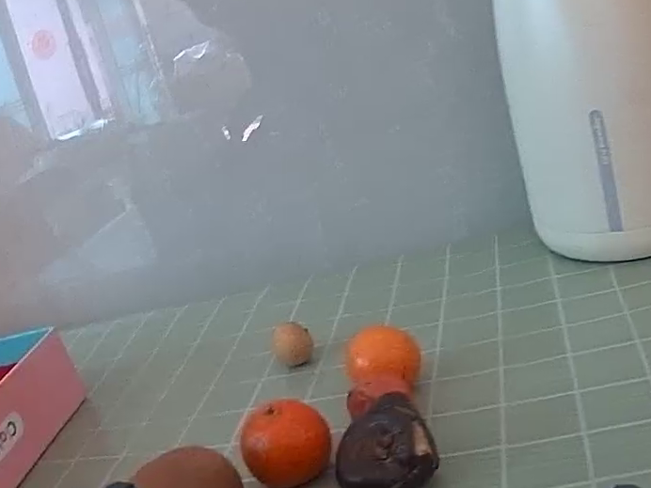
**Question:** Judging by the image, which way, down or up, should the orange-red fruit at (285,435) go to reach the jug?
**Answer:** up

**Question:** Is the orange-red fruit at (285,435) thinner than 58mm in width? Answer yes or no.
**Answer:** yes

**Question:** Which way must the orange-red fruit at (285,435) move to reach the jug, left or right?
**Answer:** right

